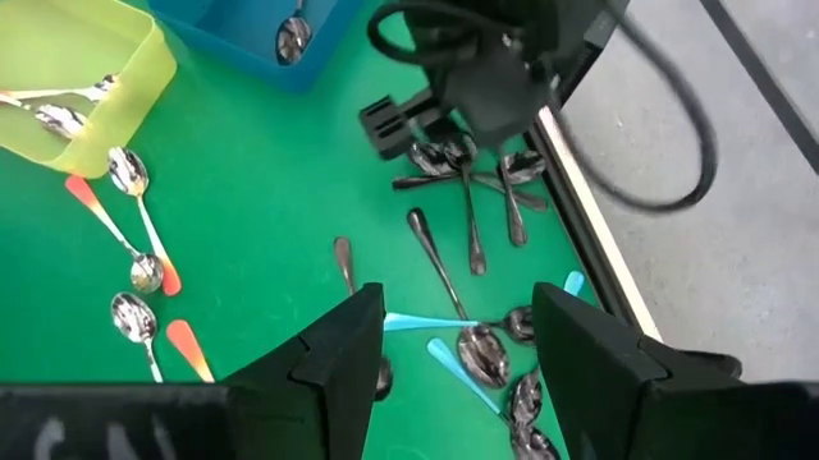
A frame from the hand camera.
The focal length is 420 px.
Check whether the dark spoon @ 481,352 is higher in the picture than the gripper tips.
No.
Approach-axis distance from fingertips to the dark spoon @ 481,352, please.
The dark spoon @ 481,352 is 25.8 centimetres ahead.
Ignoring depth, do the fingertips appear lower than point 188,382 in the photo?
No.
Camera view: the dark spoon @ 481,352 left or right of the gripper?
For the dark spoon @ 481,352, it's right.
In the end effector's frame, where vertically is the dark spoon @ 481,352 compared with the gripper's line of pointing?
Shift 20.9 centimetres down to line up.
